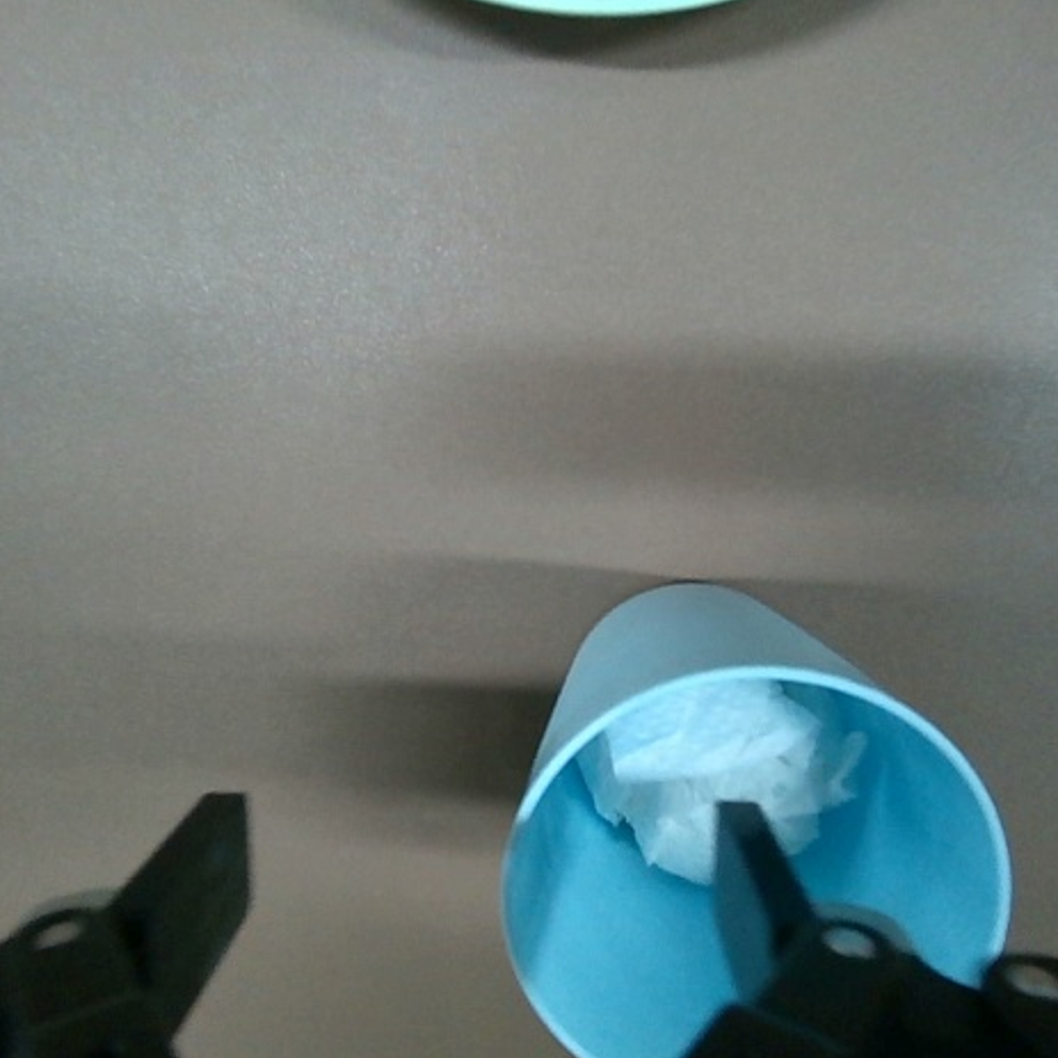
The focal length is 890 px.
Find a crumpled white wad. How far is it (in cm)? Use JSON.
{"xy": [714, 768], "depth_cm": 17.4}
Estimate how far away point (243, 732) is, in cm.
22.2
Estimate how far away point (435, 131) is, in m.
0.191
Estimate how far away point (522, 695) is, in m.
0.217
